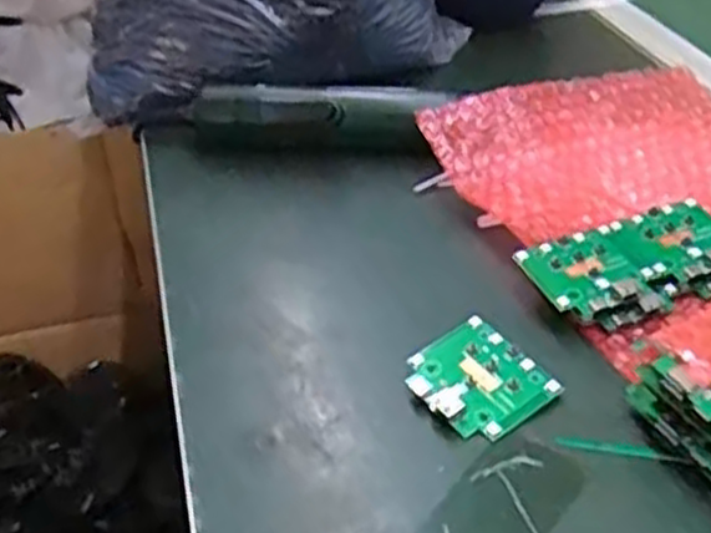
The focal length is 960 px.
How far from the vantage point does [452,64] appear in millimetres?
773

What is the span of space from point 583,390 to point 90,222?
0.716 metres

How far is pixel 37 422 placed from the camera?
102.2 cm

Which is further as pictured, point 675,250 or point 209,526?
point 675,250

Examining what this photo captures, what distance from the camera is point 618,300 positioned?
0.472 meters

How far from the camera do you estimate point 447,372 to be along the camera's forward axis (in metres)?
0.441

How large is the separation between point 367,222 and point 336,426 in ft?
0.584

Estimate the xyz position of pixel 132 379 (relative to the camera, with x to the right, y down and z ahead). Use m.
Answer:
(-0.249, 0.126, 1.087)

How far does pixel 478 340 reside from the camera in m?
0.454

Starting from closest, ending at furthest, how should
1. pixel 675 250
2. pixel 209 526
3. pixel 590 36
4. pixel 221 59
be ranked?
pixel 209 526, pixel 675 250, pixel 221 59, pixel 590 36

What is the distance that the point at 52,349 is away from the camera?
1.057 m

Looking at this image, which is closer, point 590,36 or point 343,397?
point 343,397

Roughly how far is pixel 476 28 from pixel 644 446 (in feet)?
1.622

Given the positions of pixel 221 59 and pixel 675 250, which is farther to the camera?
pixel 221 59

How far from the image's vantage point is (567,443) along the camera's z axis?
41.4cm

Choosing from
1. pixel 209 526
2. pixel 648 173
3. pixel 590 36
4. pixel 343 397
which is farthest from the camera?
pixel 590 36

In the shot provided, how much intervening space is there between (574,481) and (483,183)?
0.723ft

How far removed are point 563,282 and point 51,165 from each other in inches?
26.27

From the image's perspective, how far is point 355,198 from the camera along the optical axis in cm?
60.0

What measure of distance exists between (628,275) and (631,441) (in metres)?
0.101

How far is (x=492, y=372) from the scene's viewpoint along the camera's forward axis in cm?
44.2

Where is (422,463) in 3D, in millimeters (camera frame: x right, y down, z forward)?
(29, 84, 409)

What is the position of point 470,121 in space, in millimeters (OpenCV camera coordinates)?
(70, -88, 581)
